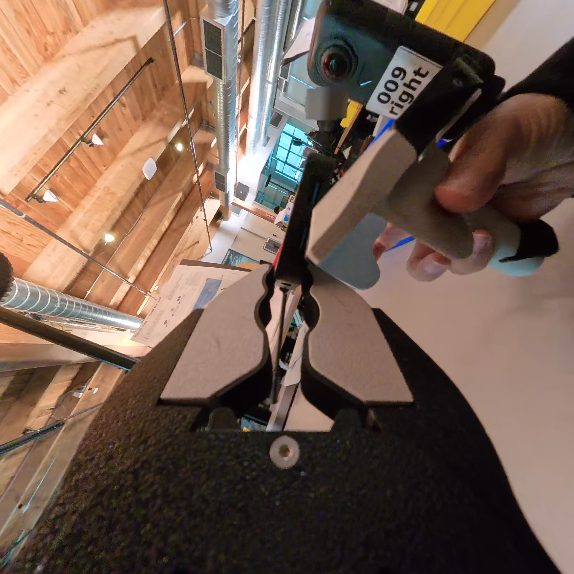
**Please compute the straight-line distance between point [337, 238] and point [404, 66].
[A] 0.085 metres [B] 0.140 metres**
B

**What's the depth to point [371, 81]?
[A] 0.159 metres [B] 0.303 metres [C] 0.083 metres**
A

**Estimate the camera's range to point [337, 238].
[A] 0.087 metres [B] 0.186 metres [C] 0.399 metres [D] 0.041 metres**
A

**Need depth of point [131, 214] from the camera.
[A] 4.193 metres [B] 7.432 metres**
A

